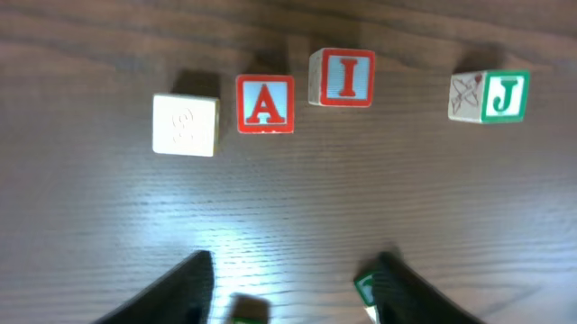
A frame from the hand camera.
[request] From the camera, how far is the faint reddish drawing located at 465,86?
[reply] That's 18.3 cm.
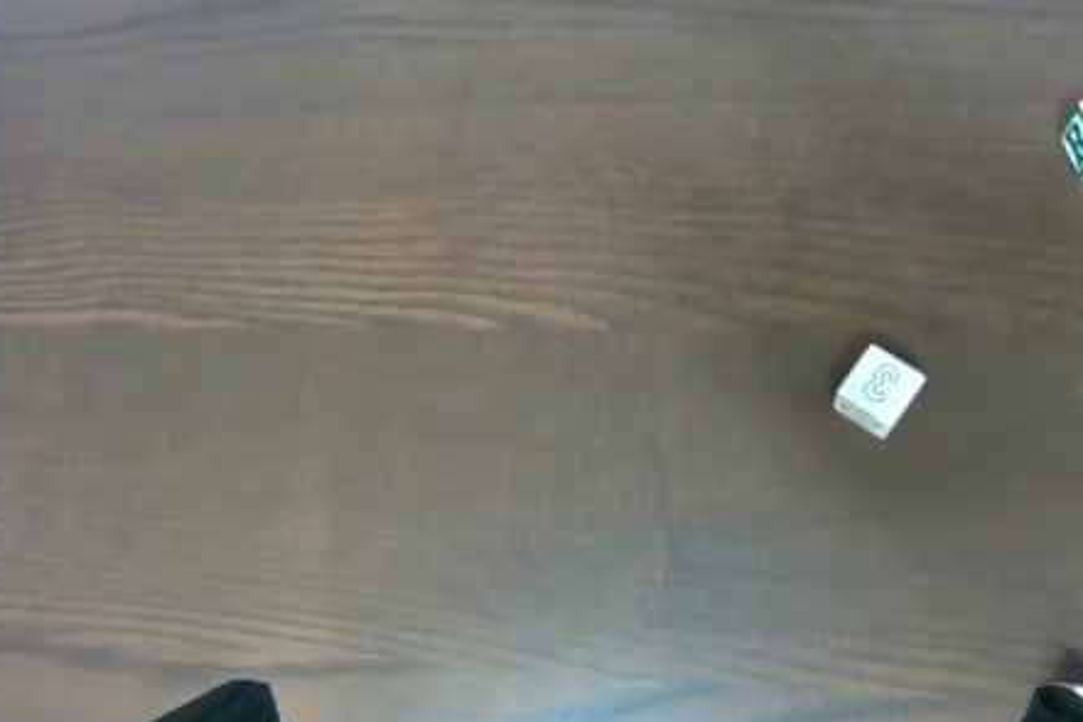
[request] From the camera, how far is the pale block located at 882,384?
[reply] That's 37.3 cm.
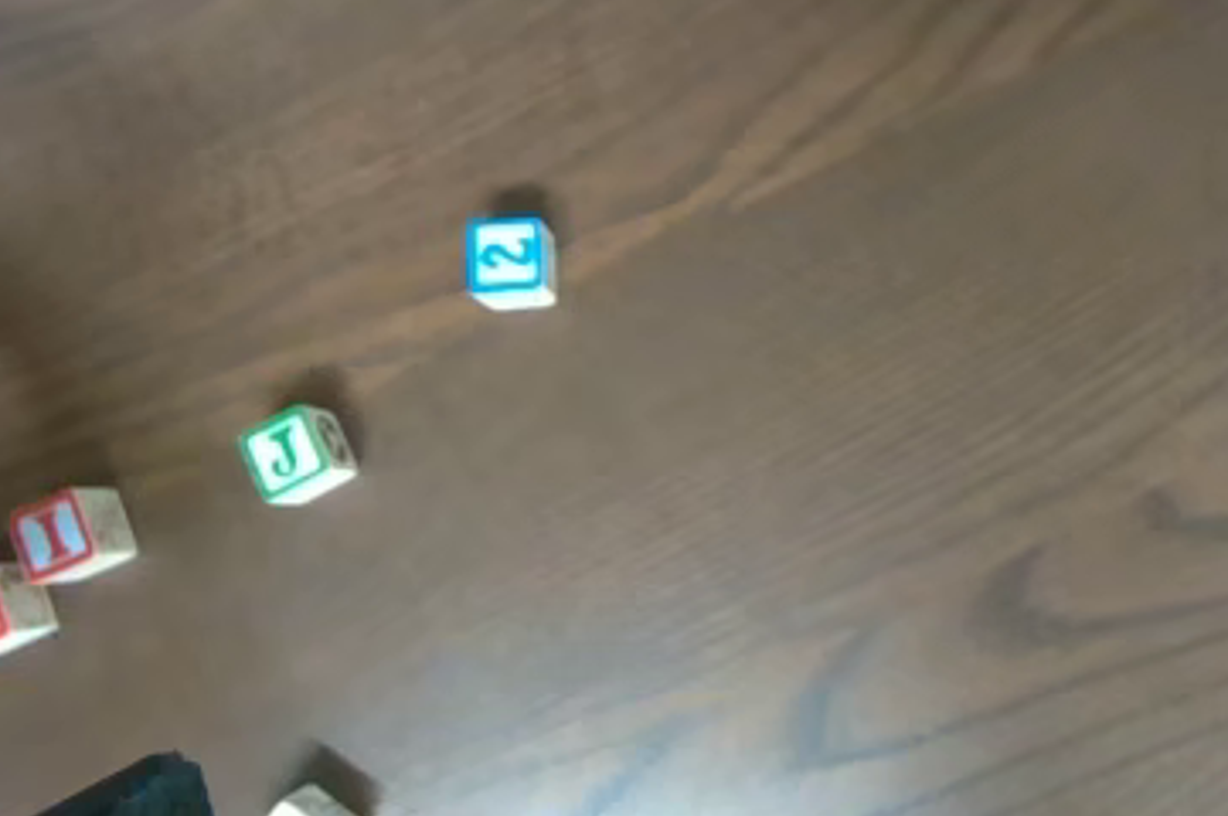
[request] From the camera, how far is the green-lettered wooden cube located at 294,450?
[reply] That's 43.2 cm.
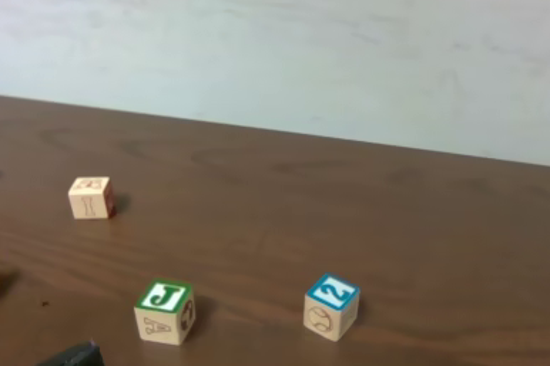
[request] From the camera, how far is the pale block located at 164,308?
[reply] That's 30.4 cm.
